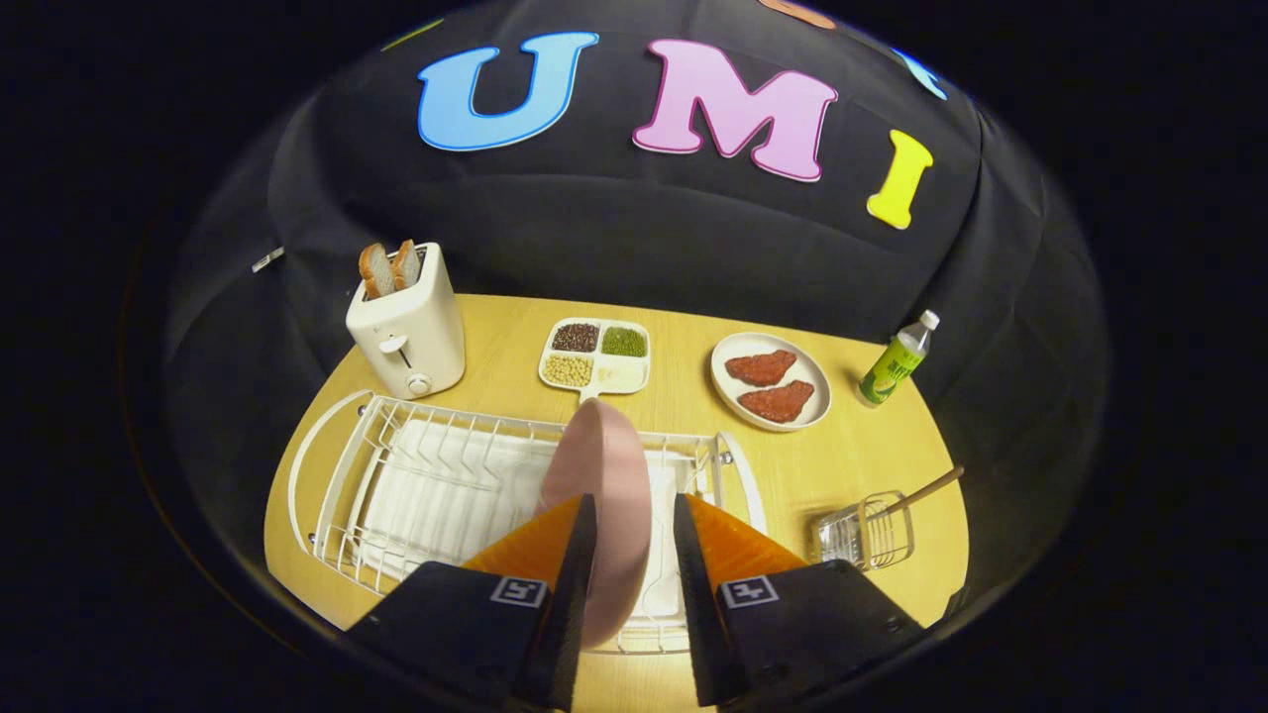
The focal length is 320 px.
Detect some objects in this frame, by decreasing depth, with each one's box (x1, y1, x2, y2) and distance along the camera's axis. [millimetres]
1. white divided plate: [710, 333, 831, 432], 465 mm
2. white divided plate: [538, 318, 651, 402], 454 mm
3. green bottle: [856, 310, 939, 406], 372 mm
4. bread slice: [391, 240, 421, 290], 329 mm
5. white toaster: [346, 243, 465, 399], 314 mm
6. white dish rack: [290, 394, 766, 654], 294 mm

